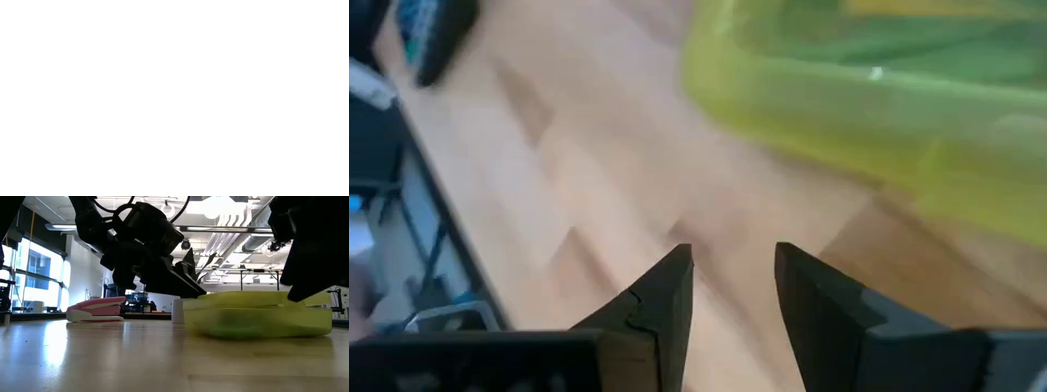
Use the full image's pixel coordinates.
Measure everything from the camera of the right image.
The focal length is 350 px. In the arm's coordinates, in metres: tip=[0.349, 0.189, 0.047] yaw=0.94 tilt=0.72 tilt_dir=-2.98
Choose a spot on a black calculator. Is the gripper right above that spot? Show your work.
Black calculator: at (431, 33)
Where the gripper would land: (795, 251)
Gap right in the picture ≈ -0.301 m
Gap up in the picture ≈ 0.181 m
Picture right, in the arm's axes = (cos(yaw), sin(yaw)) = (cos(0.94), sin(0.94)) = (0.590, 0.808)
Picture up, in the arm's axes = (-sin(yaw), cos(yaw)) = (-0.808, 0.590)
Move = gap right × picture right + gap up × picture up = -0.301 × (0.590, 0.808) + 0.181 × (-0.808, 0.590) = (-0.324, -0.136) m
Target = tip + move = (0.349, 0.189) + (-0.324, -0.136) = (0.025, 0.053) m
Length of the move = √((-0.324)² + (-0.136)²) = 0.351 m
Lined up (within 0.02 m)? 0.351 ≥ 0.02, so no
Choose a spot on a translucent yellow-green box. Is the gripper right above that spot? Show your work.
Translucent yellow-green box: at (872, 99)
Where the gripper would land: (795, 251)
Gap right in the picture ≈ 0.035 m
Gap up in the picture ≈ 0.062 m
Picture right, in the arm's axes = (cos(yaw), sin(yaw)) = (cos(0.94), sin(0.94)) = (0.590, 0.808)
Picture up, in the arm's axes = (-sin(yaw), cos(yaw)) = (-0.808, 0.590)
Move = gap right × picture right + gap up × picture up = 0.035 × (0.590, 0.808) + 0.062 × (-0.808, 0.590) = (-0.029, 0.065) m
Target = tip + move = (0.349, 0.189) + (-0.029, 0.065) = (0.320, 0.254) m
Length of the move = √((-0.029)² + 0.065²) = 0.071 m
Lined up (within 0.02 m)? 0.071 ≥ 0.02, so no
